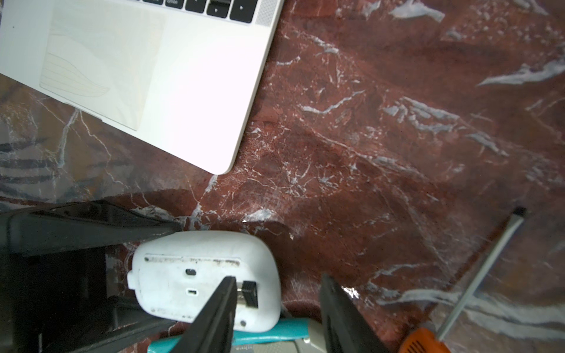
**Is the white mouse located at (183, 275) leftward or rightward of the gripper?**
Confirmed: left.

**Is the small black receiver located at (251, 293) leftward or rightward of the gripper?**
Confirmed: left.

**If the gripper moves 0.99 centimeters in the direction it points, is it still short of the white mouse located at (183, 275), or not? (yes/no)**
yes

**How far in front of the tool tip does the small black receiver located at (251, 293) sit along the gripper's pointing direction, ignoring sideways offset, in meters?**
About 0.007 meters, forward only.

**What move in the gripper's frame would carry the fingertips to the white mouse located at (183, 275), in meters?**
Go 0.060 meters to the left, 0.021 meters down and 0.022 meters forward.

